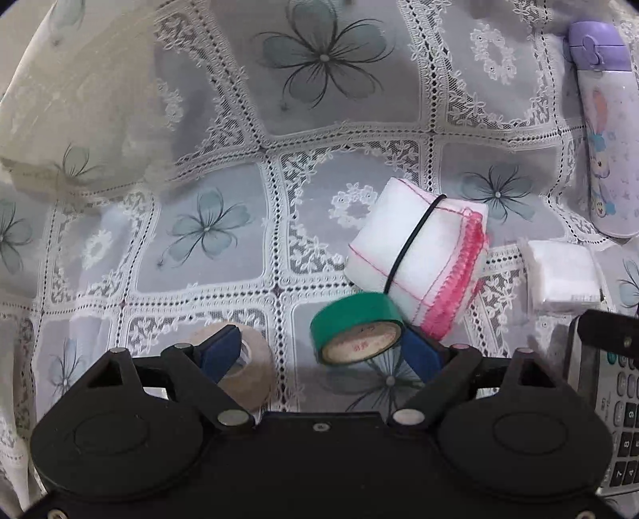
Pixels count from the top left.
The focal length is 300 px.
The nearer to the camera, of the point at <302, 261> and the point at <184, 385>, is the point at <184, 385>.
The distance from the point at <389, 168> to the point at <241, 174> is 4.7 inches.
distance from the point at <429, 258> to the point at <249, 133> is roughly 5.9 inches
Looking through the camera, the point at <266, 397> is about 6.2 inches away.
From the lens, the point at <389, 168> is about 8.6 inches away.
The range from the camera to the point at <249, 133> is 7.8 inches.
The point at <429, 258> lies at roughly 5.6 inches from the camera.
